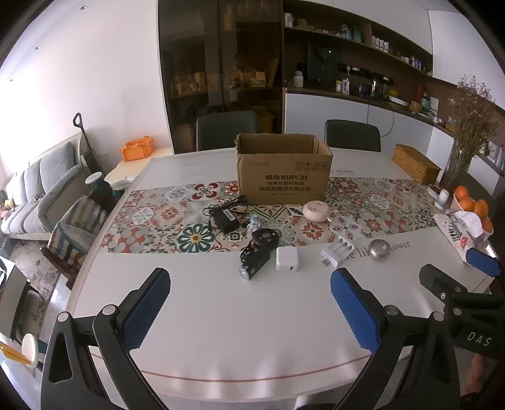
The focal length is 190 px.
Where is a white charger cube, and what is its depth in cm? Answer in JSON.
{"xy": [287, 259], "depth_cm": 35.4}
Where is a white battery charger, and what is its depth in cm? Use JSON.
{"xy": [338, 249], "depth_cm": 38.9}
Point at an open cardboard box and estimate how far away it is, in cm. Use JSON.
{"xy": [282, 170], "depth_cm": 44.8}
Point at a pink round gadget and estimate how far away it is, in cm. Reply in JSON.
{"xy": [315, 210], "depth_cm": 44.7}
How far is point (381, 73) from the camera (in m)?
1.174
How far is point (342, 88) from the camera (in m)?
1.229
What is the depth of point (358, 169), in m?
0.697
